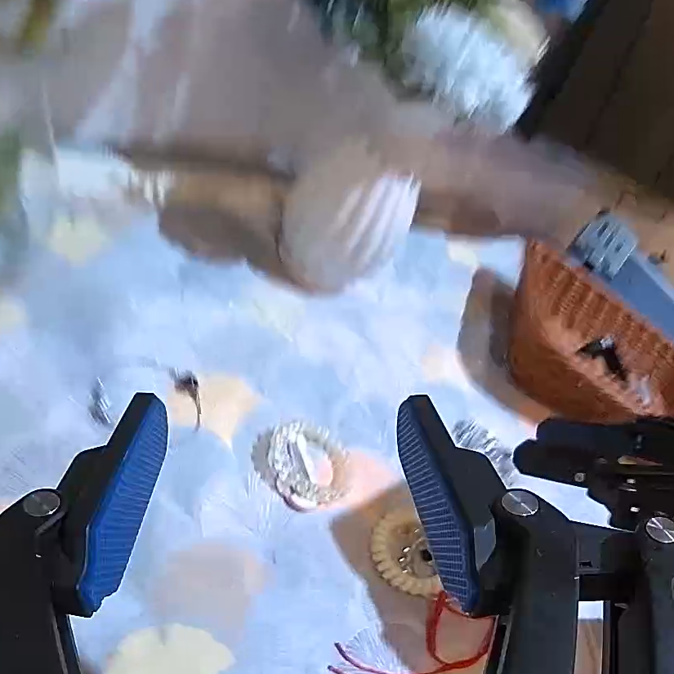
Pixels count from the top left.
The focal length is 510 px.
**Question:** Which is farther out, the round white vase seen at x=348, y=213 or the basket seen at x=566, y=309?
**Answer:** I'd go with the basket.

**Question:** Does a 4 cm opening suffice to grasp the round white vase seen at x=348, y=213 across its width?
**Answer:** Nope

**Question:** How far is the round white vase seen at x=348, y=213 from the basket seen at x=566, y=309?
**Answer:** Roughly 30.9 cm in a straight line.

